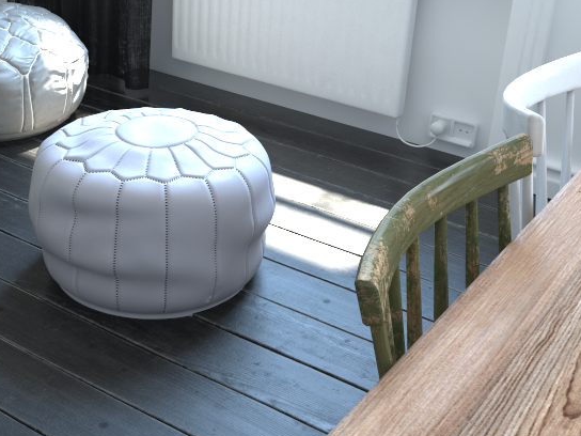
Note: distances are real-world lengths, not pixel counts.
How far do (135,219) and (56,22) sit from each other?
144 centimetres

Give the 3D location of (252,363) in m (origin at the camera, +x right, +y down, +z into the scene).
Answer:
(-0.09, 0.33, 2.12)

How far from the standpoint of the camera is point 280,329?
7.38ft

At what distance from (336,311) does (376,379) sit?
28 cm

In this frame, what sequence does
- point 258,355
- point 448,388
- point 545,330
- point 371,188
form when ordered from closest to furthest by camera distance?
point 448,388 < point 545,330 < point 258,355 < point 371,188

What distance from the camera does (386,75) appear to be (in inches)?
126

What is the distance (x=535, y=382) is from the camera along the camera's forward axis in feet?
3.04

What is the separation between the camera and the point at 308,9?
328 cm

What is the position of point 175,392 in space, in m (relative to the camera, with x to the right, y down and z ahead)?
(-0.24, 0.37, 2.01)

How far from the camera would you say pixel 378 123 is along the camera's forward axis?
340cm

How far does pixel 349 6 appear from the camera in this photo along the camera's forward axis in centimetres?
319

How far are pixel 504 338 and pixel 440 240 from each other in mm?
182

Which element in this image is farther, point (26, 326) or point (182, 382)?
point (26, 326)

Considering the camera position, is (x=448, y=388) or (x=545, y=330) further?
(x=545, y=330)

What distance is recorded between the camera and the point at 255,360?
213cm

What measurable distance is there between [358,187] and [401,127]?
466 mm

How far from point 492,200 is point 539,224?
178cm

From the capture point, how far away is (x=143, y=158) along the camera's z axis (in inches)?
85.4

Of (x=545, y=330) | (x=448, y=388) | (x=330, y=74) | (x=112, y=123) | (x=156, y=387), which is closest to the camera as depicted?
(x=448, y=388)

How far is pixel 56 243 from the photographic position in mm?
2175

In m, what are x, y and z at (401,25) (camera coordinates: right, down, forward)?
(0.37, -0.64, 3.11)

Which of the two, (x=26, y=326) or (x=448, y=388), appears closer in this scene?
(x=448, y=388)

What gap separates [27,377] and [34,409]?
0.37 ft
